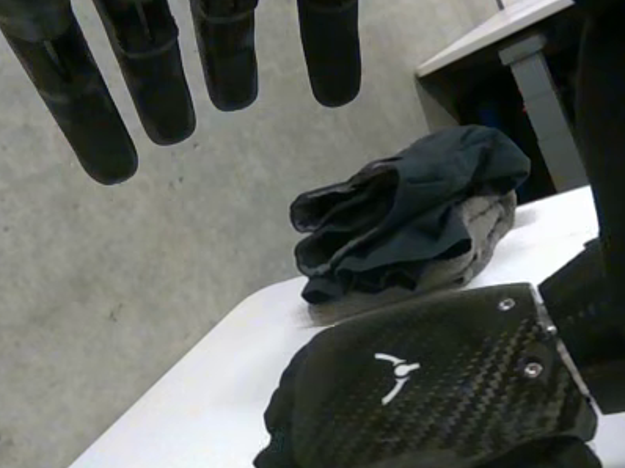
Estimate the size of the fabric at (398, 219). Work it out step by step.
Actual size ≈ 23.0 cm
Endpoints: (299, 243), (511, 192)
Size in pixels = √((511 − 299)² + (243 − 192)²) = 218 px
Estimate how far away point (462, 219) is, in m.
0.576
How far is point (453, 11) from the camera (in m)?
2.076
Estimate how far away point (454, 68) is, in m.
1.726
